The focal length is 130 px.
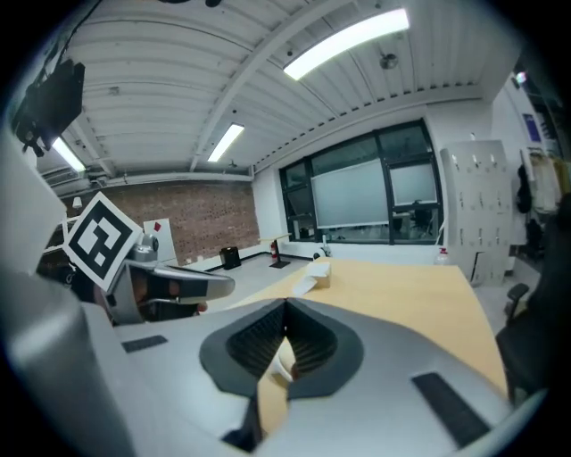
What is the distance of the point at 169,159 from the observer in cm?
216.4

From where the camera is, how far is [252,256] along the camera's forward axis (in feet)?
13.49

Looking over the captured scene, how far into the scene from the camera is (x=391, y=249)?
2.01 m

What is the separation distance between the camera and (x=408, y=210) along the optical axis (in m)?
1.83

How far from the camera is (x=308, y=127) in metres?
2.21

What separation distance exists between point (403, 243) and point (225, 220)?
4189 mm

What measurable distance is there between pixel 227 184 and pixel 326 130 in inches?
114.86

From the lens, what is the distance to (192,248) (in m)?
2.91

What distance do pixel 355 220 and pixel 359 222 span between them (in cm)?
9.7

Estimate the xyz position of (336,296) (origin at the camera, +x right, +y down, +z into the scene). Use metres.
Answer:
(0.228, 0.297, 0.553)

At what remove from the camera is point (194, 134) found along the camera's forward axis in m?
1.75

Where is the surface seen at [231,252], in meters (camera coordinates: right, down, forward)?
(-1.421, 0.546, 3.314)

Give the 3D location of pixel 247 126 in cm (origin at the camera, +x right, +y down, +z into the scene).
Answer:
(-67.5, -182.2, 194.3)

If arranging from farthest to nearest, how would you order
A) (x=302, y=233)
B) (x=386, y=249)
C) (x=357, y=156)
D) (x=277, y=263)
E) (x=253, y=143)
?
(x=302, y=233)
(x=277, y=263)
(x=253, y=143)
(x=357, y=156)
(x=386, y=249)

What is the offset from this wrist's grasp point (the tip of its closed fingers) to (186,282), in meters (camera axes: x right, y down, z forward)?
(-0.088, -0.004, 0.000)

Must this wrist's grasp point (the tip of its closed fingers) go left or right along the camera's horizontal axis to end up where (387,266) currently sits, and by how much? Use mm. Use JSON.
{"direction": "right", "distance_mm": 645}

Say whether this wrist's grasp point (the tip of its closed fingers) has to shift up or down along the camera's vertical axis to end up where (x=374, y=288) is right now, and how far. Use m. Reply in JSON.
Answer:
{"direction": "down", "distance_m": 0.219}

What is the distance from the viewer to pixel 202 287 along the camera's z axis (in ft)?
0.39

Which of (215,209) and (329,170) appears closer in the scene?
(329,170)

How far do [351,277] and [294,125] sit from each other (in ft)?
8.72

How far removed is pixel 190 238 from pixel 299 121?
347.4 cm

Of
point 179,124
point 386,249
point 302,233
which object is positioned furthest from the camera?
point 302,233

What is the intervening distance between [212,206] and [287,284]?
338.7cm

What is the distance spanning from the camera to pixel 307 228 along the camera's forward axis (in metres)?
3.52

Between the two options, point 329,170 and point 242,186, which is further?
point 242,186

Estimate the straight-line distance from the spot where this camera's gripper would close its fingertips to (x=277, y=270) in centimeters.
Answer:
285.2

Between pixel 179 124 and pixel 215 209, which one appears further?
pixel 215 209
